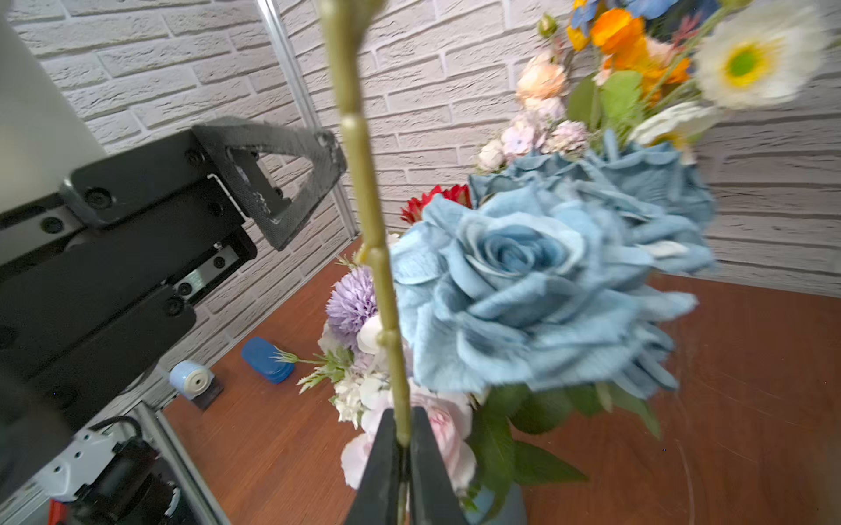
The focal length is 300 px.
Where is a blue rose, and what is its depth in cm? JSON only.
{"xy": [527, 301], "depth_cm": 9.4}
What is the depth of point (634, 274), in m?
0.11
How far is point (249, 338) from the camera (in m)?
0.77
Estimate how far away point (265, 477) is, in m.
0.47
